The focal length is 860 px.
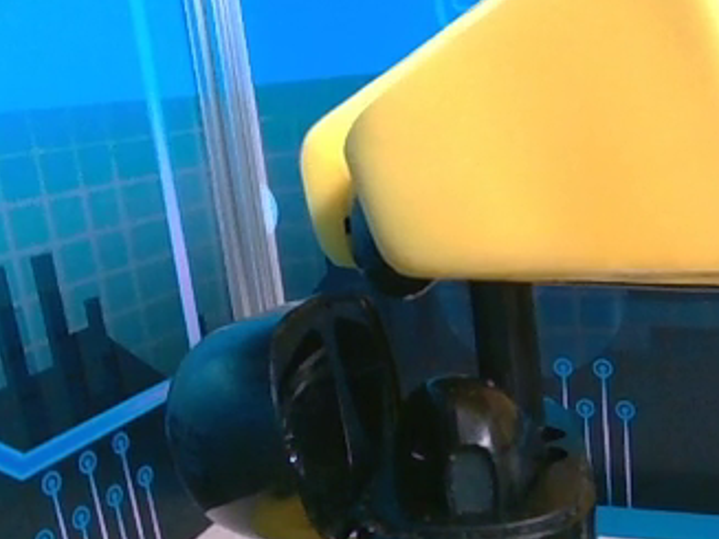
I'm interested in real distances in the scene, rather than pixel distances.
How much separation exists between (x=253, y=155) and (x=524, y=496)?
31.41 inches

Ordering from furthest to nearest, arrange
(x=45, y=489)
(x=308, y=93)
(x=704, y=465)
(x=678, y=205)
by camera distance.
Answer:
1. (x=308, y=93)
2. (x=704, y=465)
3. (x=45, y=489)
4. (x=678, y=205)

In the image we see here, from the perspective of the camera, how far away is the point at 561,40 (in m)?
0.07

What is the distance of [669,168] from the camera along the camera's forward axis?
2.55 inches

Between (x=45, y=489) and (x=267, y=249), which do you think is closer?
(x=45, y=489)

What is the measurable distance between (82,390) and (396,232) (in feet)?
2.24

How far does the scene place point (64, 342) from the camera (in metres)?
0.70

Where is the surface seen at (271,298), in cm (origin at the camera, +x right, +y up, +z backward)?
(-8.5, -2.9, -87.3)

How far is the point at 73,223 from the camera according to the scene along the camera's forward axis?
709 mm

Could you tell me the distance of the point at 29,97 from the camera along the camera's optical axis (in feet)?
2.22

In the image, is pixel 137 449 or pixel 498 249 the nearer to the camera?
pixel 498 249

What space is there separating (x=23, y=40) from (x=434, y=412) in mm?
674

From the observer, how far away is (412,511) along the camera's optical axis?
0.07m

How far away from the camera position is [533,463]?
0.234 feet

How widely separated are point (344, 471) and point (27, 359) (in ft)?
2.08

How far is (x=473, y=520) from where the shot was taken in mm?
65

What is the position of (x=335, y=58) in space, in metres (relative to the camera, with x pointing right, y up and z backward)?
(-0.020, 0.192, -0.794)

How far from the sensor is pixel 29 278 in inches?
26.44

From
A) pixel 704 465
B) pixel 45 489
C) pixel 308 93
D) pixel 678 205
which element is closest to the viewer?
pixel 678 205

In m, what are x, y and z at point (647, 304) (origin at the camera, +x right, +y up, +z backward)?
(0.248, -0.030, -0.713)

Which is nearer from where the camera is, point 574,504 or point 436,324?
point 574,504

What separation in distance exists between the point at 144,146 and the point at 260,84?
13.0cm
